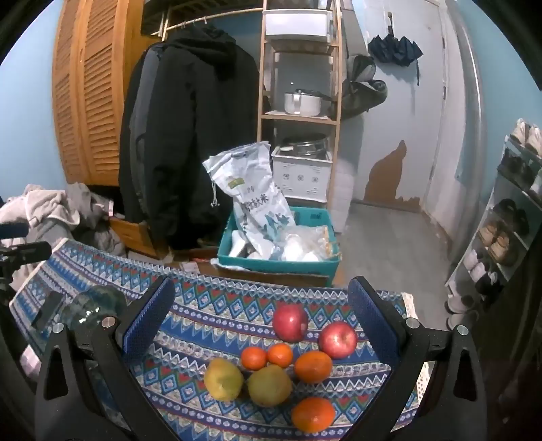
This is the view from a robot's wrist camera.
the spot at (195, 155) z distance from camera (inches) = 25
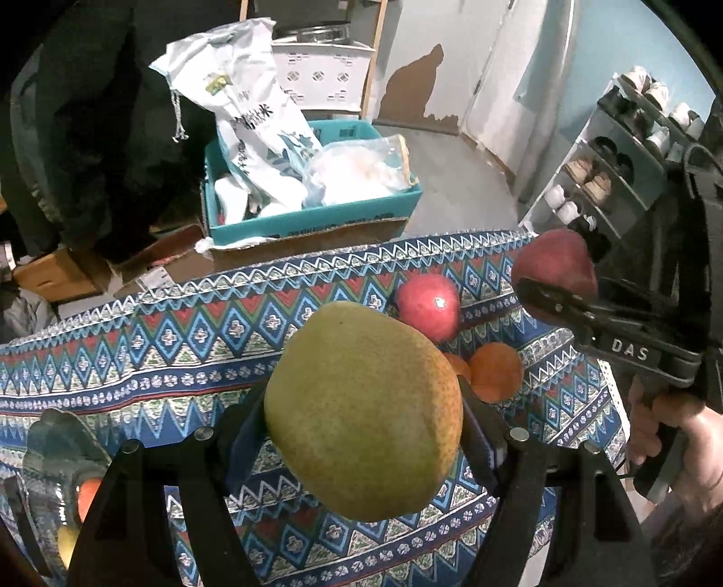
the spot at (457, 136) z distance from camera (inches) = 58
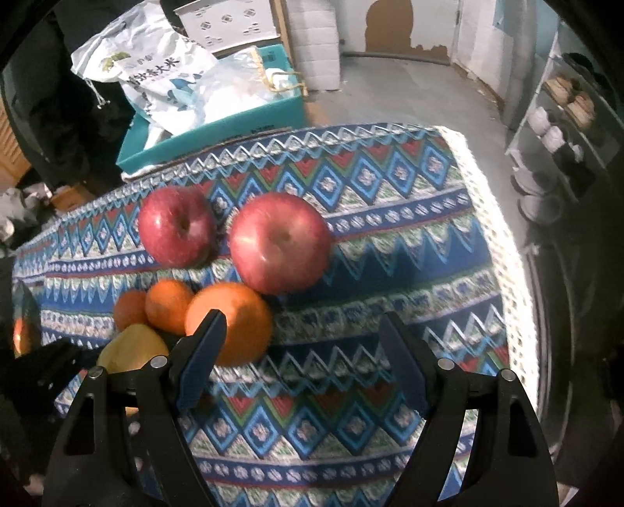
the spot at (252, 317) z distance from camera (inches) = 6
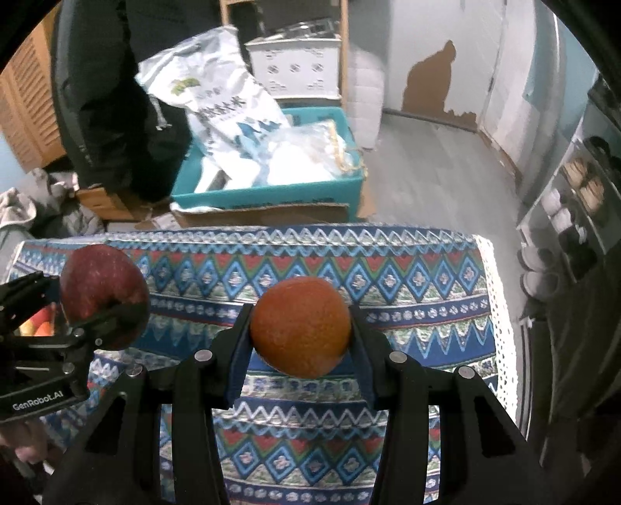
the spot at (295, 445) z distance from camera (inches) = 7
